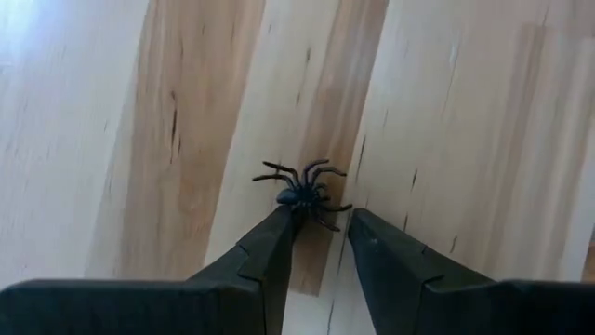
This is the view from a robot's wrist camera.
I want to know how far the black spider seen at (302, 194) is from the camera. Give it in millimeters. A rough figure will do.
about 94 millimetres

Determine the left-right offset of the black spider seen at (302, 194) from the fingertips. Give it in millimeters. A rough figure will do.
left 9 millimetres

